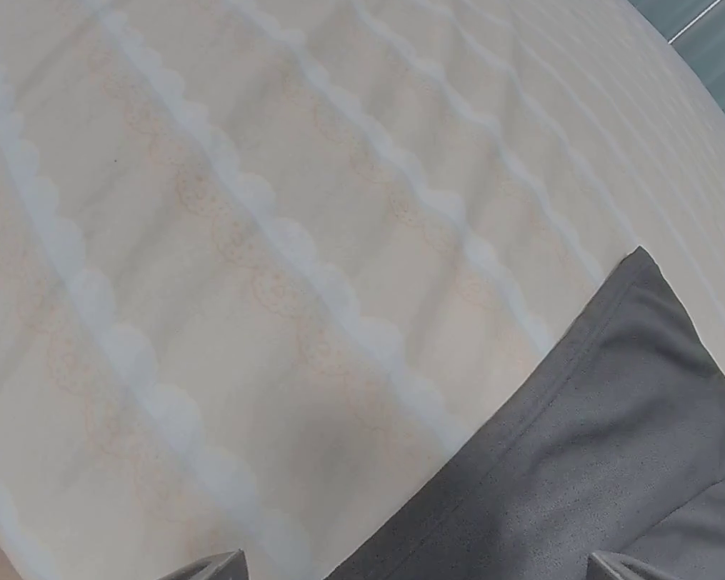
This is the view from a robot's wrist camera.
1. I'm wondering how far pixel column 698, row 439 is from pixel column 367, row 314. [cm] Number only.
23.8
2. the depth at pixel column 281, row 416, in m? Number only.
0.125
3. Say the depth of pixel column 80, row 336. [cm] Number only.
11.8
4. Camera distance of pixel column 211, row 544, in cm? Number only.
10.1
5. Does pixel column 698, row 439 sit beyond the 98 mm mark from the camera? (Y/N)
Y
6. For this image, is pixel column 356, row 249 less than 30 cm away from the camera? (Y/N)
Y
